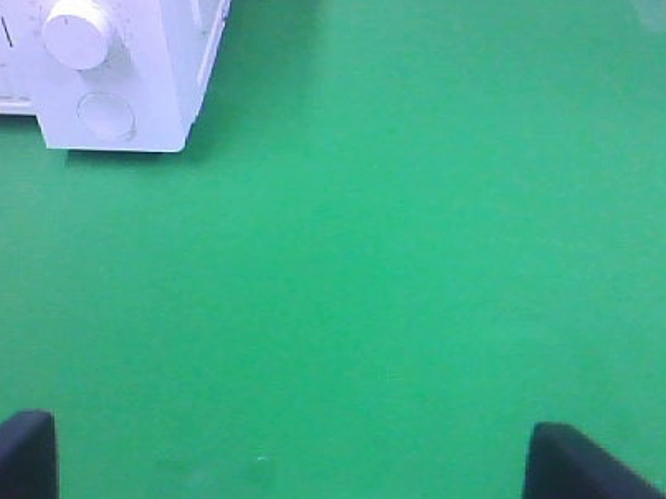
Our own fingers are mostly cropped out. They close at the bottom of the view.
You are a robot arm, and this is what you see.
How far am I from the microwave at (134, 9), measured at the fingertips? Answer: 0.386 m
